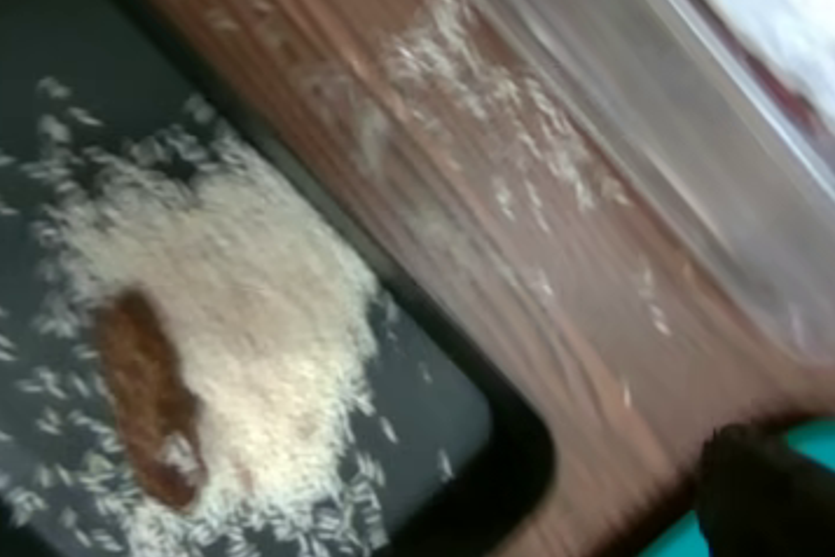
the scrap width:
2.6 centimetres
the scrap end-to-end length:
7.9 centimetres
straight-line distance the scrap at pixel x=153, y=399 to the rice at pixel x=235, y=289:
4.7 centimetres
